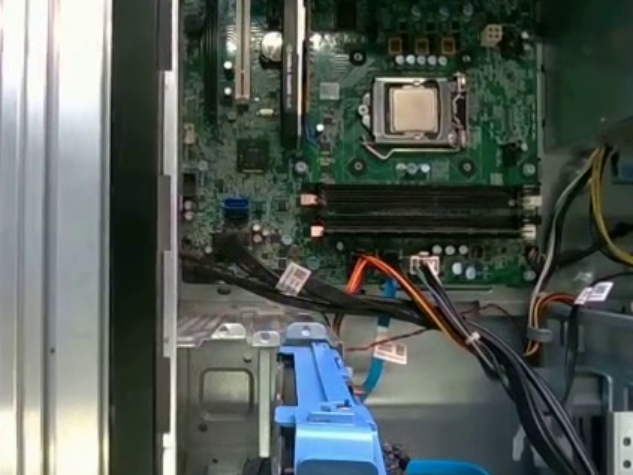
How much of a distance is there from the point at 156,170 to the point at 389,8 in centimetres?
24.3

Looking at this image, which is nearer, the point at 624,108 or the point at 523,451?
the point at 624,108

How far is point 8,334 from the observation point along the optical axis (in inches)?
15.80

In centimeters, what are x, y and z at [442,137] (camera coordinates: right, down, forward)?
(8.4, -6.7, 40.6)

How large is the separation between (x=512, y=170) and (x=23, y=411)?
379 millimetres

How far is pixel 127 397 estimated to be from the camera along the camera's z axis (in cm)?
23.6

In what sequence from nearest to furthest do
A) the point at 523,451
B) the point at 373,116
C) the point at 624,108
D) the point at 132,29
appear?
the point at 132,29 → the point at 624,108 → the point at 523,451 → the point at 373,116

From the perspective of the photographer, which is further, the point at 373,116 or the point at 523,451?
the point at 373,116

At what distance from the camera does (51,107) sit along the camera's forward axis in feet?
1.34

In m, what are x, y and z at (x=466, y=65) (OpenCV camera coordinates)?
(0.102, -0.118, 0.414)

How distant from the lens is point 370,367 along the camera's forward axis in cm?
35.7

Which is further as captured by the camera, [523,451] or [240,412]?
[240,412]

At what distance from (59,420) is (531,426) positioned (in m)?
0.31

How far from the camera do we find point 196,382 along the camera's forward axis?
40.4 cm

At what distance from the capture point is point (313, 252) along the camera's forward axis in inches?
15.67

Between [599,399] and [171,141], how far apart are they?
0.34 meters

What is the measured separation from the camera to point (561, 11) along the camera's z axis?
0.40m

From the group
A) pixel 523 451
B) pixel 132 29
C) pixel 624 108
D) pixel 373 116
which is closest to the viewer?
pixel 132 29

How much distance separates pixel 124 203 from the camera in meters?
0.24

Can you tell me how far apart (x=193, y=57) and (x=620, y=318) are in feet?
0.99

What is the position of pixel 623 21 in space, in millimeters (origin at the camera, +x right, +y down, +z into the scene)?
(167, -117, 333)

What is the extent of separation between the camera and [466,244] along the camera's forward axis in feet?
1.33

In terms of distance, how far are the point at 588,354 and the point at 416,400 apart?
123 millimetres
